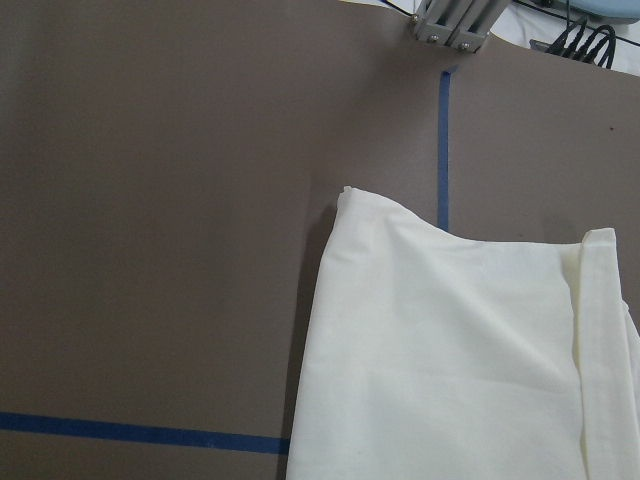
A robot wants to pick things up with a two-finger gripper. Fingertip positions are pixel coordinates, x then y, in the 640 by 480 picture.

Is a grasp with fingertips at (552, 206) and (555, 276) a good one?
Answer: No

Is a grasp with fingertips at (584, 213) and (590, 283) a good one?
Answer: Yes

